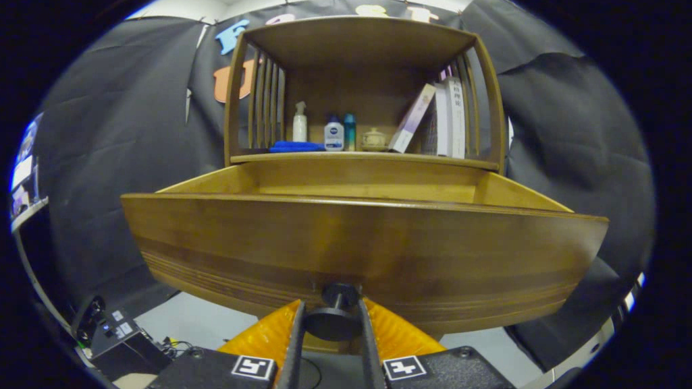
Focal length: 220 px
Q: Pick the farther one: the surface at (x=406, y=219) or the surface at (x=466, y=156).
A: The surface at (x=466, y=156)
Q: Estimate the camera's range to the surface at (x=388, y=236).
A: 14.8 cm
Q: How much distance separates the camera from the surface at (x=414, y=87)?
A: 62.8 cm
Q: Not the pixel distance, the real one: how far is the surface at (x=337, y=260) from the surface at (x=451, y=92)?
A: 55.8 cm
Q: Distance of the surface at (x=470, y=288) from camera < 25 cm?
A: Yes
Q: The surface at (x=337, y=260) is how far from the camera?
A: 15.5 cm
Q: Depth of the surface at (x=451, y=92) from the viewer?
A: 45.8 cm
